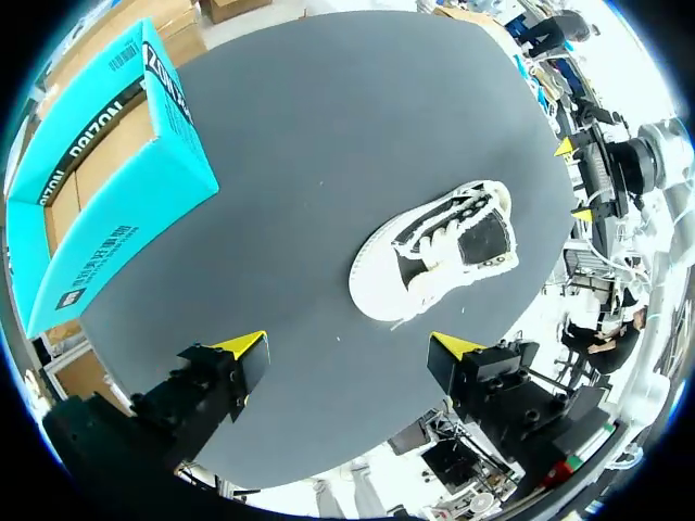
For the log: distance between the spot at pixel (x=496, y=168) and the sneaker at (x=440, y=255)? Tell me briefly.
roughly 26.2 cm
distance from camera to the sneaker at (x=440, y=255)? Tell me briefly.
Around 20.3 cm.
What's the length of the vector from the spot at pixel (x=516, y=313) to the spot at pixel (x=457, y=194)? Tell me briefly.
About 29.6 cm.
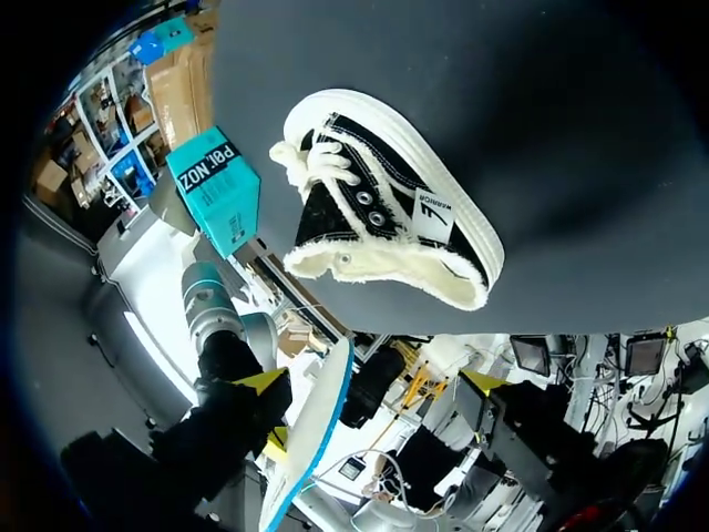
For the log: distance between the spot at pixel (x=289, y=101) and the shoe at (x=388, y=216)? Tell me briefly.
roughly 22.2 cm
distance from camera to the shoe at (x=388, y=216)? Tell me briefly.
Around 15.0 cm.
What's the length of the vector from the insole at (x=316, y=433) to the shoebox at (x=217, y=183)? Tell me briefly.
About 46.8 cm.
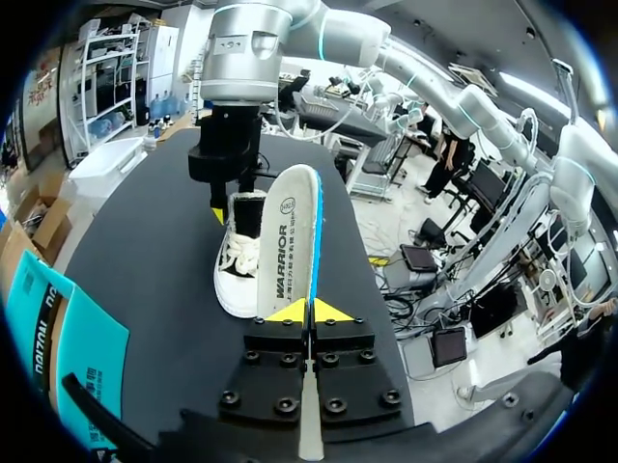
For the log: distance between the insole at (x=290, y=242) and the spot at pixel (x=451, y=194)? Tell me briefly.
roughly 362.0 cm
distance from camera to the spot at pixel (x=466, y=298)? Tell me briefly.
Around 91.3 cm.
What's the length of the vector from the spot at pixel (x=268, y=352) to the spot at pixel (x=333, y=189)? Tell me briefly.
About 56.1 cm.
